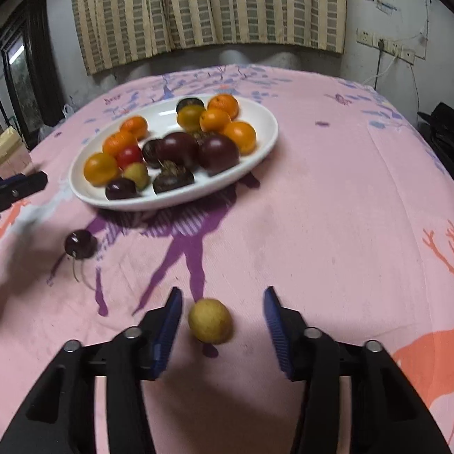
Rotate the picture 90 degrees clockwise: which edge, top or bottom, is the red cherry tomato at (130, 155) now closer to?
Answer: top
In a depth map from this camera where larger values mean farther, would the small round yellow-green fruit at (209, 319) have a larger value than the red cherry tomato at (130, 155)?
Answer: no
If the image were rotated 180 degrees, which side of the small round yellow-green fruit at (209, 319) would the red cherry tomato at (130, 155) be on, right or left?
Answer: right
If a grayscale depth render shows close things white and distant things black, which would be blacker, the red cherry tomato at (130, 155) or the small round yellow-green fruit at (209, 319)?
Answer: the red cherry tomato
